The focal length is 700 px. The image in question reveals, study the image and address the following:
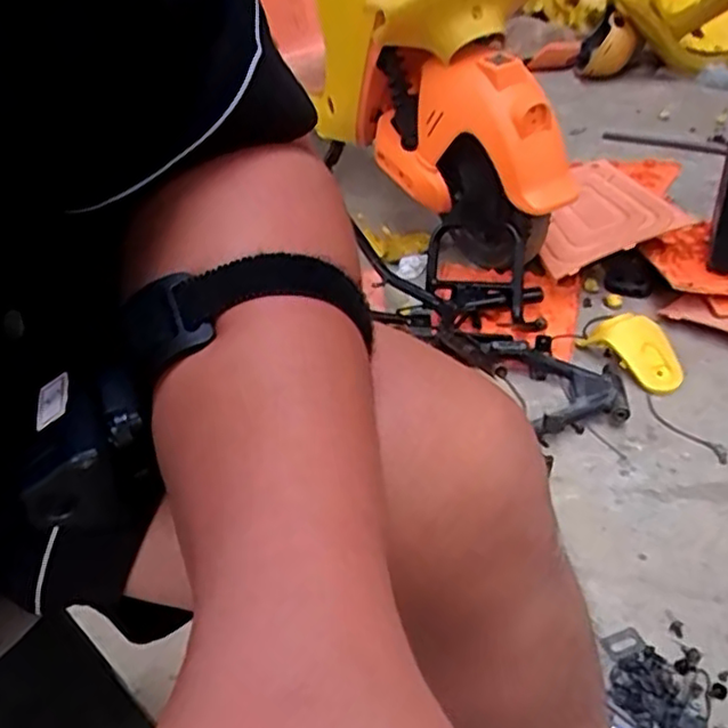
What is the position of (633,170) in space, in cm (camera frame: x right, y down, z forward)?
(53.3, -38.2, 139.2)

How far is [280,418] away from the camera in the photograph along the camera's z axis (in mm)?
194

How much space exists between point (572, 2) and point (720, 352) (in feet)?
5.05

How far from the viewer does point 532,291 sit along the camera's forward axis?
4.075 ft

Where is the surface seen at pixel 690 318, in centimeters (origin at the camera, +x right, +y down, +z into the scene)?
(55.1, -7.6, 118.8)

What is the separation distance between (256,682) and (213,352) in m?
0.11

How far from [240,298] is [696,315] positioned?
3.657ft

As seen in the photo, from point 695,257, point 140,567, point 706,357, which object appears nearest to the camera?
point 140,567

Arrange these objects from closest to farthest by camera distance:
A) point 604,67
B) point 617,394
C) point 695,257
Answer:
point 617,394 → point 695,257 → point 604,67

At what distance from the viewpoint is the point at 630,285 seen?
4.181 feet

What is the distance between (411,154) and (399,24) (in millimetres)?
209

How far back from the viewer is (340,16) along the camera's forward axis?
1.19 metres

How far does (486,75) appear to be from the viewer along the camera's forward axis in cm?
108.0

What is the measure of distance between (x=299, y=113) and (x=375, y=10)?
952 mm

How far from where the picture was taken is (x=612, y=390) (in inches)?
39.87

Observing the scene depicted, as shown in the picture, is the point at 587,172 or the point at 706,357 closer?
the point at 706,357

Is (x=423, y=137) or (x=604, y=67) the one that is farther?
(x=604, y=67)

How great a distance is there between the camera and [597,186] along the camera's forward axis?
1306 mm

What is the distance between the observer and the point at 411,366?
30.6 cm

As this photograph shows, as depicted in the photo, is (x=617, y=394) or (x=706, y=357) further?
(x=706, y=357)

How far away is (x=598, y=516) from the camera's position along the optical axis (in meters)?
0.89

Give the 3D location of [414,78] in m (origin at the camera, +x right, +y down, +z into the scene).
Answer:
(0.085, -0.478, 1.180)

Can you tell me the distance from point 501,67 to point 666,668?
838 mm
